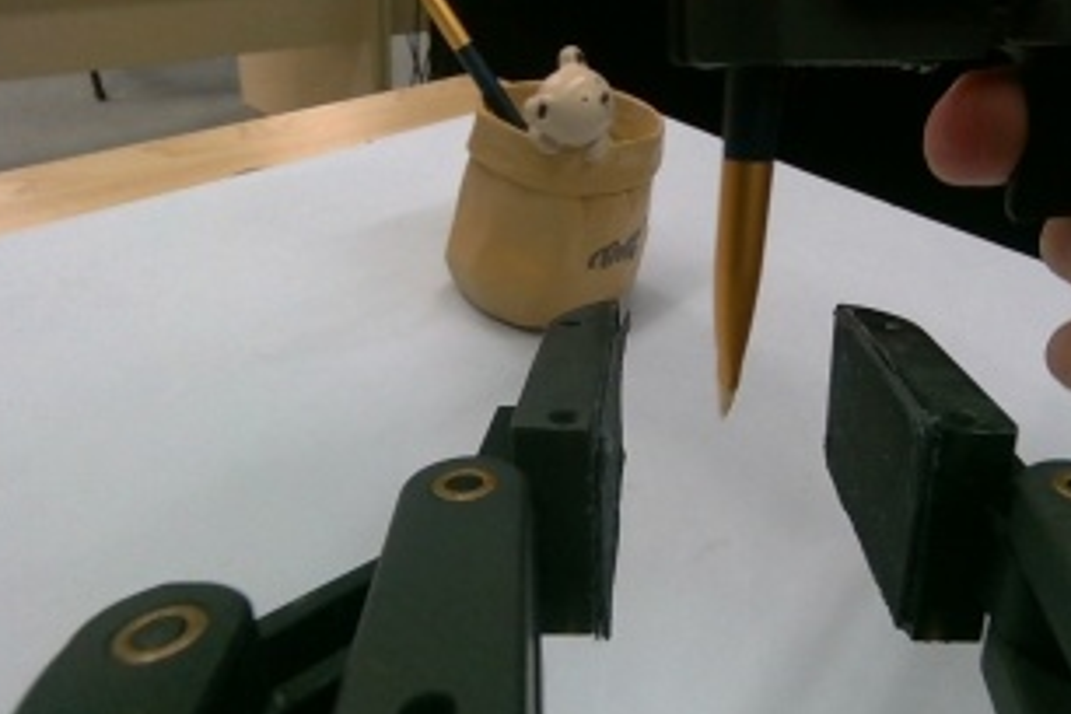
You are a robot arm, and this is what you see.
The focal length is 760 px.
<question>Set the gripper width for the small figurine seen at (572, 106): how wide is it, in inches?</question>
<answer>I'd say 1.0 inches.</answer>
